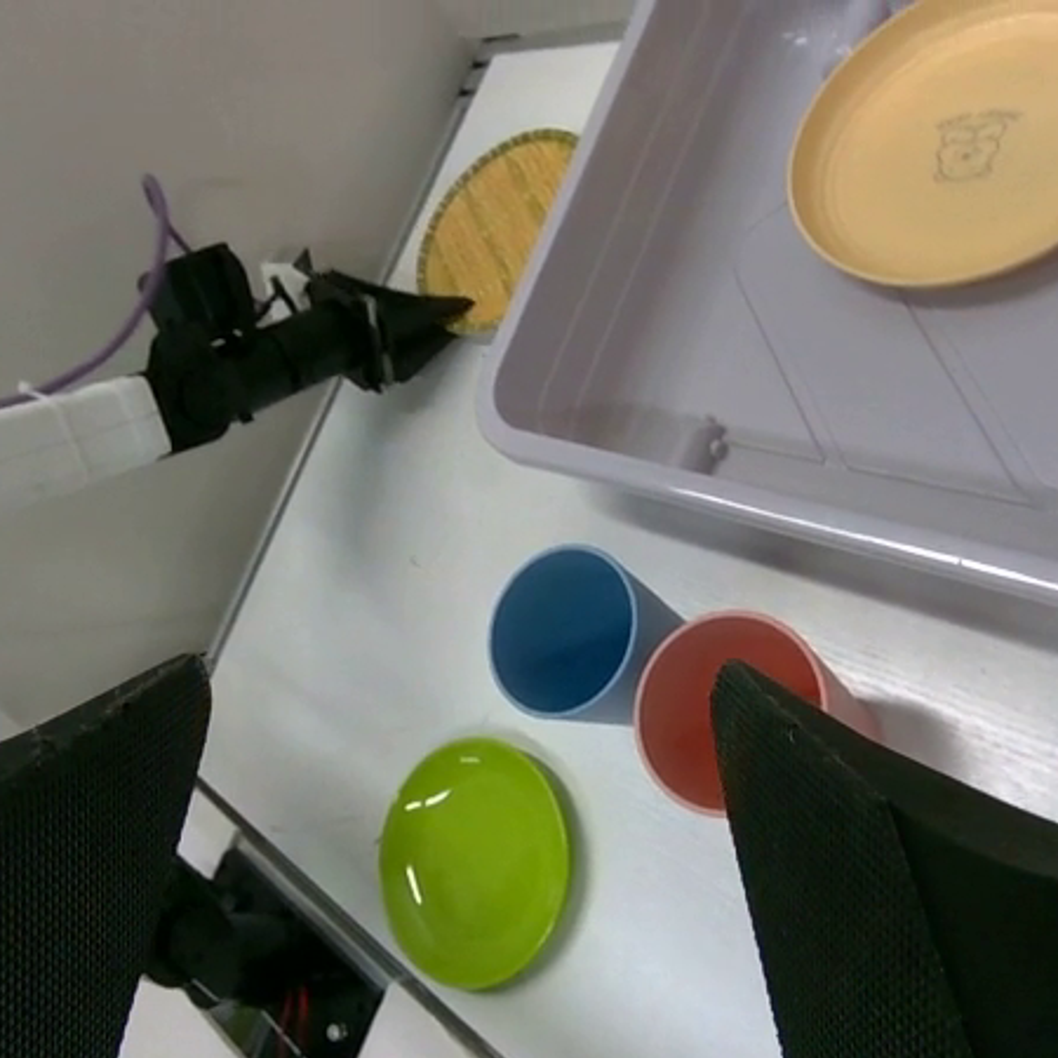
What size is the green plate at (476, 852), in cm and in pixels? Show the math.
True span ≈ 15.1 cm
Edge pixels: (474, 739), (474, 988)
Span in the image = 988 − 739 = 249 px
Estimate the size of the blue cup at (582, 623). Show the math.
True span ≈ 8.6 cm
Edge pixels: (534, 716), (615, 562)
Span in the image = √((615 − 534)² + (716 − 562)²) = 174 px
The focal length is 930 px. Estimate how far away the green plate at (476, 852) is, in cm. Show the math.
Distance from the camera = focal length × true span / span in the image = 930 × 15.1 / 249 = 56.4 cm
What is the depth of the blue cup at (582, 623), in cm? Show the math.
Distance from the camera = focal length × true span / span in the image = 930 × 8.6 / 174 = 46.0 cm
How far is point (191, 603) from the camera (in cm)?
85.9
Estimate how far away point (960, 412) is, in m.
0.486
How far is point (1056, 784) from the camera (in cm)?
41.5
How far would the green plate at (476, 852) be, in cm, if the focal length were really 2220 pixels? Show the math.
Distance from the camera = focal length × true span / span in the image = 2220 × 15.1 / 249 = 134.6 cm
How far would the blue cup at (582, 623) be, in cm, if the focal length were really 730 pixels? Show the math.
Distance from the camera = focal length × true span / span in the image = 730 × 8.6 / 174 = 36.1 cm
